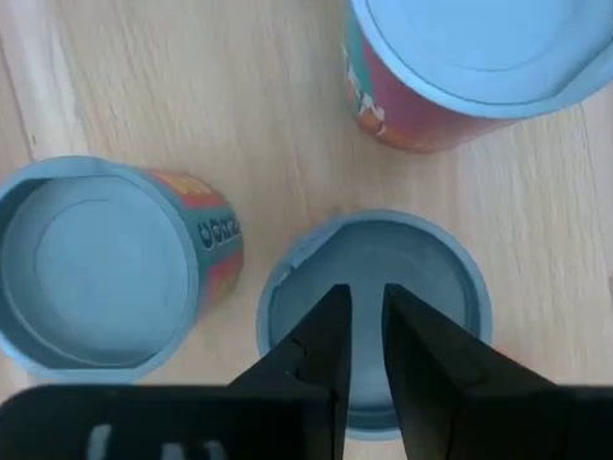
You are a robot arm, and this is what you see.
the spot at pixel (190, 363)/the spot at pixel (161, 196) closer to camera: The spot at pixel (161, 196)
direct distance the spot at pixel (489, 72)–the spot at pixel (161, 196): 9 centimetres
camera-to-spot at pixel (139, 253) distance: 13 centimetres
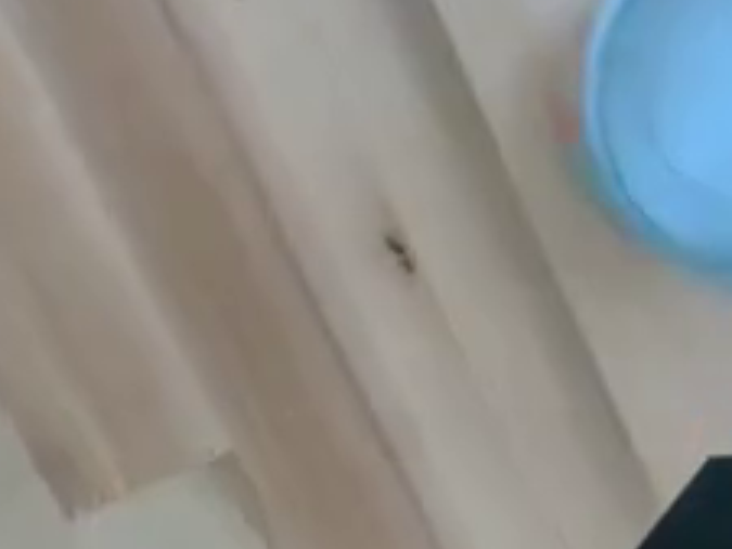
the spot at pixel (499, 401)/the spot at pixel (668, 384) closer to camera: The spot at pixel (668, 384)
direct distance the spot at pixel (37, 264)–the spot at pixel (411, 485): 11 centimetres
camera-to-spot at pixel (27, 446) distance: 29 centimetres
